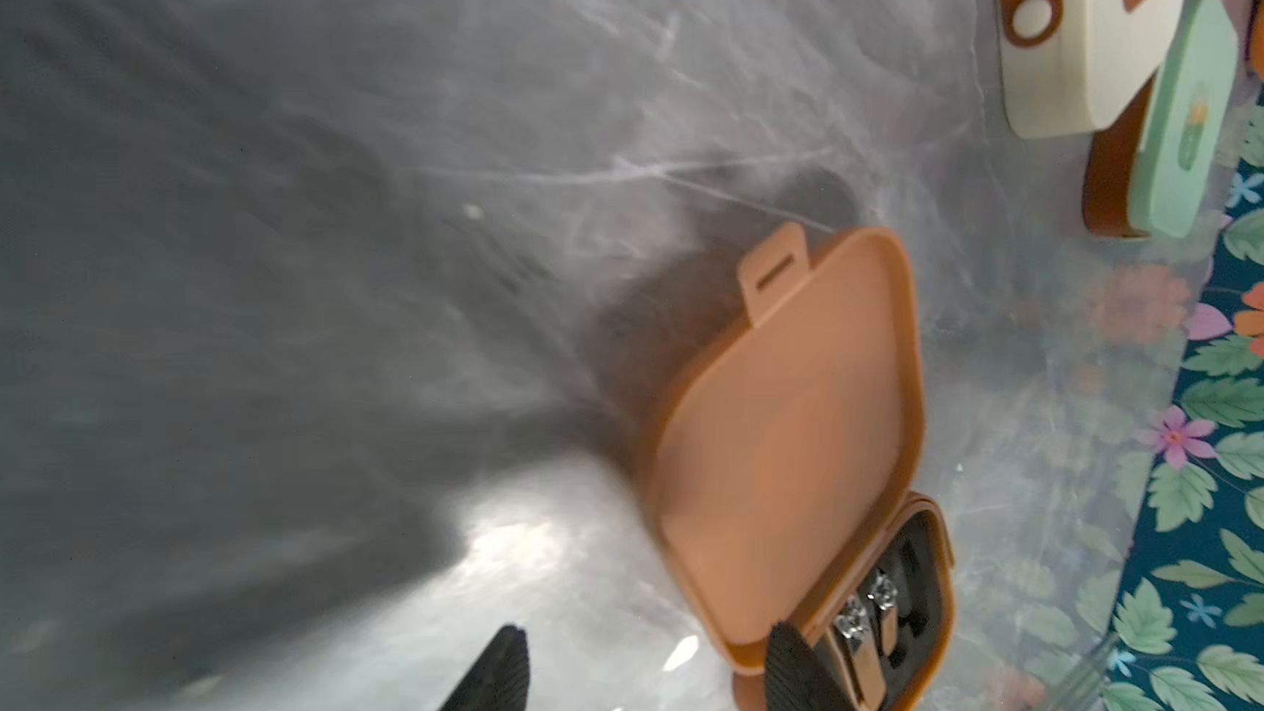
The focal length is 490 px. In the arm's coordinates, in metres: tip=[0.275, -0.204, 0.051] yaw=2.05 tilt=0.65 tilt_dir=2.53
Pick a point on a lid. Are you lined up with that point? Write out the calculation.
Lid: at (789, 446)
Where the gripper would land, going straight down: (574, 557)
Error right in the image ≈ 0.067 m
Error up in the image ≈ 0.018 m
Image right, in the arm's axes = (cos(yaw), sin(yaw)) = (cos(2.05), sin(2.05)) = (-0.461, 0.887)
Image up, in the arm's axes = (-sin(yaw), cos(yaw)) = (-0.887, -0.461)
Move = error right · image right + error up · image up = 0.067 · (-0.461, 0.887) + 0.018 · (-0.887, -0.461) = (-0.047, 0.051) m
New position = tip + move = (0.275, -0.204) + (-0.047, 0.051) = (0.228, -0.153) m
Distance to move = √((-0.047)² + 0.051²) = 0.069 m
Lined up (within 0.02 m)? 0.069 ≥ 0.02, so no
